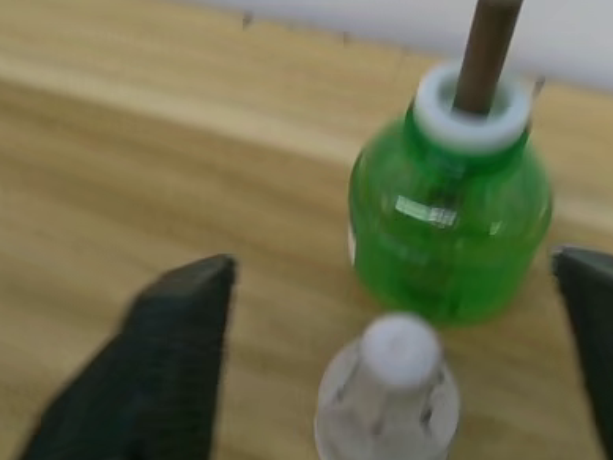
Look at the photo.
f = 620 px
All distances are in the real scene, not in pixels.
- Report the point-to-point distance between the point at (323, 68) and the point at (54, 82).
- 0.092 meters
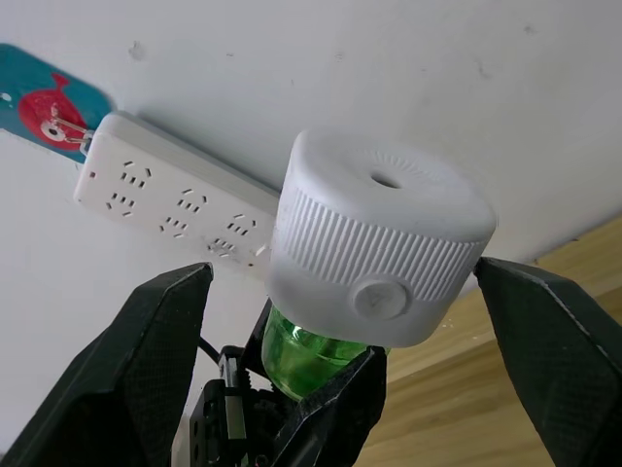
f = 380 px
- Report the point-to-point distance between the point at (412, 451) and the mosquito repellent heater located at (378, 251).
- 0.369 meters
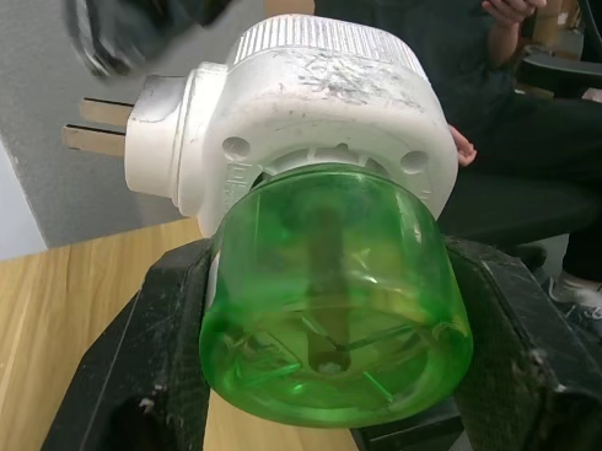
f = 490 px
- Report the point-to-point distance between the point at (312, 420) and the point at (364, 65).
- 0.070 meters
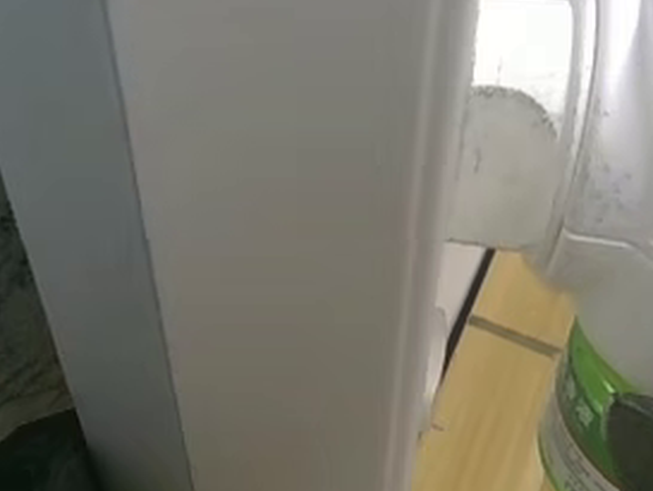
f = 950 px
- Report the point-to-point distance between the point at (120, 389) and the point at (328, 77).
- 0.030 meters
